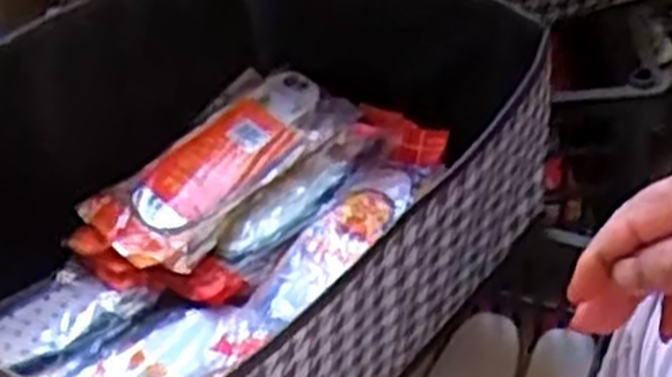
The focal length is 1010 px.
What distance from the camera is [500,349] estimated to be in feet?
2.845

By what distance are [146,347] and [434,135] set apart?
0.287 metres

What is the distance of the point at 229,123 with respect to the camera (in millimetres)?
873

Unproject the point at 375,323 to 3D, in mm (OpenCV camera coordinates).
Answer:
(24, 82, 609)

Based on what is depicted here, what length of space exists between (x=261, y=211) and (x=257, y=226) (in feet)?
0.045

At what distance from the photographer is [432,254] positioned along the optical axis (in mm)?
628

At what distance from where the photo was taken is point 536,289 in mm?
846

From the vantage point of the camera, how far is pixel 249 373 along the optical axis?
0.511 m

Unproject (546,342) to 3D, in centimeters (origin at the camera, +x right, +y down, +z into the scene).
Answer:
(17.8, 13.0, 83.5)

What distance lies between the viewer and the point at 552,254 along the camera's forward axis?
81.0 cm

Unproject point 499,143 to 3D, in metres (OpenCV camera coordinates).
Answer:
(0.104, -0.028, 0.637)

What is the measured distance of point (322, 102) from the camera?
882mm

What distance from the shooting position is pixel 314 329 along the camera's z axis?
0.535m

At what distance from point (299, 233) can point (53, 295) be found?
0.625 ft

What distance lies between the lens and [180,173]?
841mm
